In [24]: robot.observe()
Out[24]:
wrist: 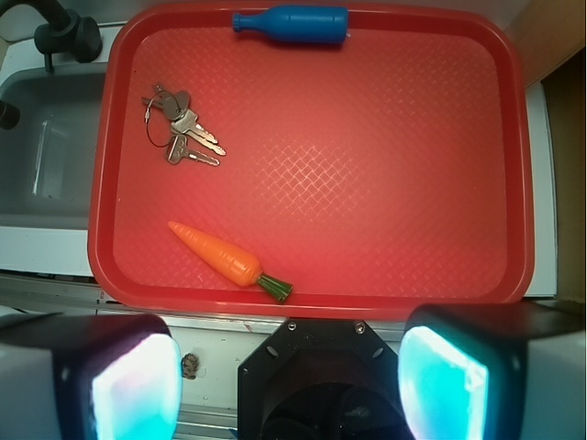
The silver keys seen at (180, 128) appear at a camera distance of 0.298 m.
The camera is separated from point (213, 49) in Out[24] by 0.308 m.
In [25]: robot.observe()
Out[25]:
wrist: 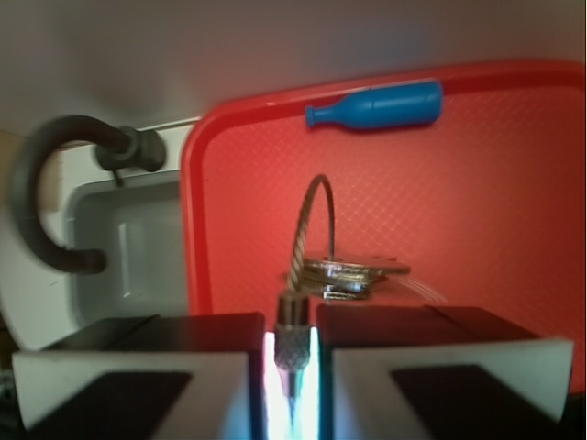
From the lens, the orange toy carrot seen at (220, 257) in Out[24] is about 0.272 m away.
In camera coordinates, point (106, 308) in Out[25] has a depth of 0.355 m.
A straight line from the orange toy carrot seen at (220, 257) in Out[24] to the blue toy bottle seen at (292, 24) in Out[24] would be 0.234 m long.
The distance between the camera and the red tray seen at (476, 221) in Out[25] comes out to 0.250 m.
